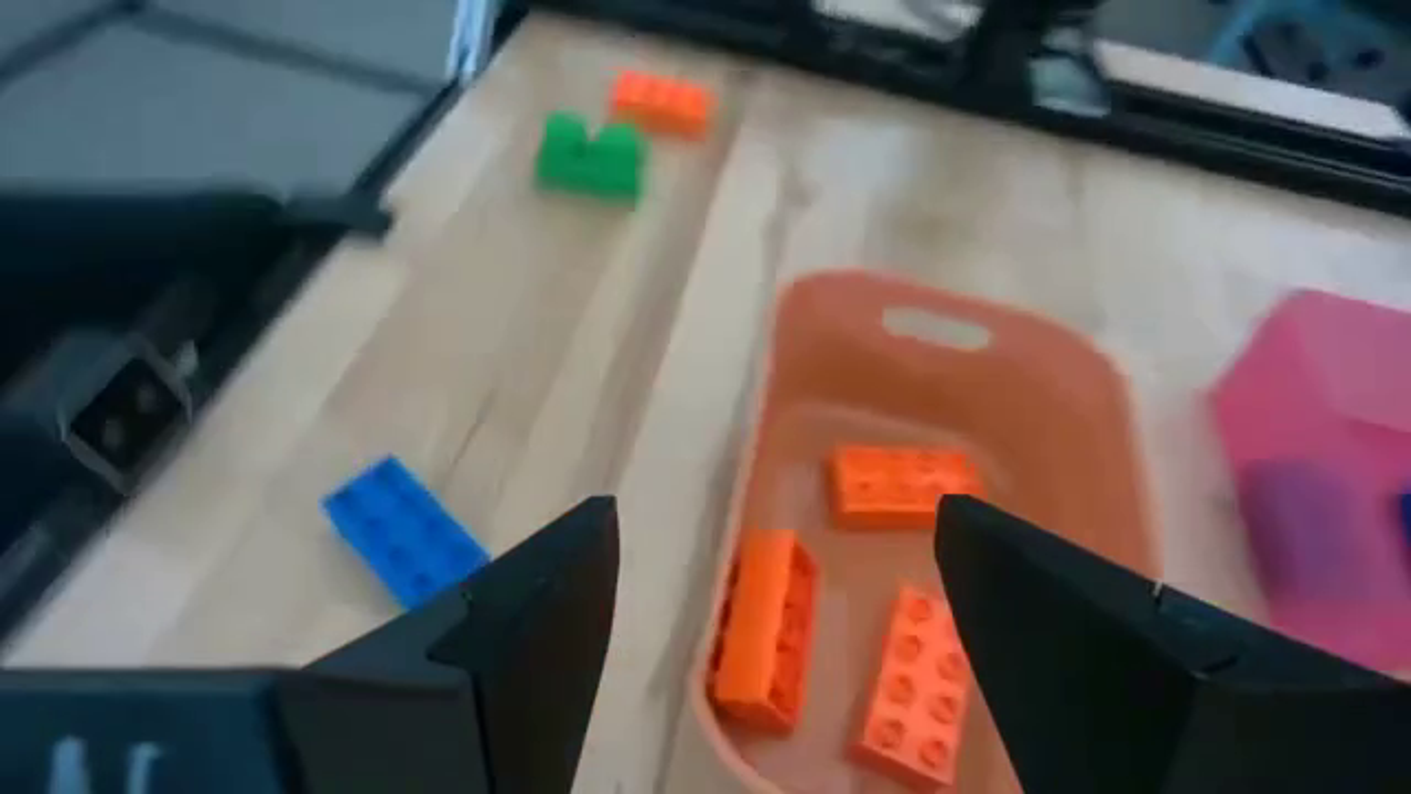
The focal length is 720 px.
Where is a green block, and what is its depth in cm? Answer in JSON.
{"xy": [585, 164], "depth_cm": 40.7}
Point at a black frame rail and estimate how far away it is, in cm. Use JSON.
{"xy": [966, 73], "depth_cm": 51.6}
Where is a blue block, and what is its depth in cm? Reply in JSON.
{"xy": [393, 521], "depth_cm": 26.7}
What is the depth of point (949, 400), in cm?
32.8
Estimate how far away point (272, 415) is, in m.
0.31
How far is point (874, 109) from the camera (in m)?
0.52
